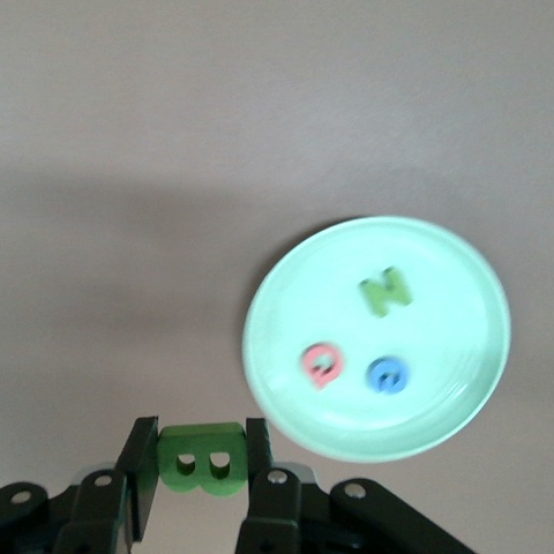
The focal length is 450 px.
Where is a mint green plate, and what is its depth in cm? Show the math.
Location: (372, 291)
Opposite edges: (244, 339), (509, 339)
Apparent size = 509 − 244 = 265 px
Real size ≈ 19.9 cm
Depth = focal length × real size / apparent size = 450 × 19.9 / 265 = 33.8 cm
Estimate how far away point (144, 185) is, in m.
0.347
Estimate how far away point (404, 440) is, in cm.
36.3
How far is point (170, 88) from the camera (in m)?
0.330
